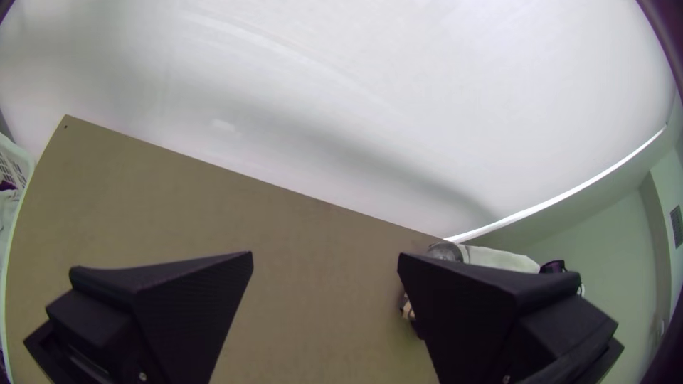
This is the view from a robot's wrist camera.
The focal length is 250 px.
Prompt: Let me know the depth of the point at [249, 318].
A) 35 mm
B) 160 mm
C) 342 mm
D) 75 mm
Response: C)

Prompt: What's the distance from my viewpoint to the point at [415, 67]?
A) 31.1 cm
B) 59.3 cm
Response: A)

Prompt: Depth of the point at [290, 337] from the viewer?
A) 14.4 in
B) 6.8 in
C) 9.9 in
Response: A)

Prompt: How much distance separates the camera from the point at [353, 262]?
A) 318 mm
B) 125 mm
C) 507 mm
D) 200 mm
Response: C)

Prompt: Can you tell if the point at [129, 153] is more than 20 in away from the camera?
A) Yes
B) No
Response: B)

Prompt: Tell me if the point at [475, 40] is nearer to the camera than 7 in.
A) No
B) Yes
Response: A)

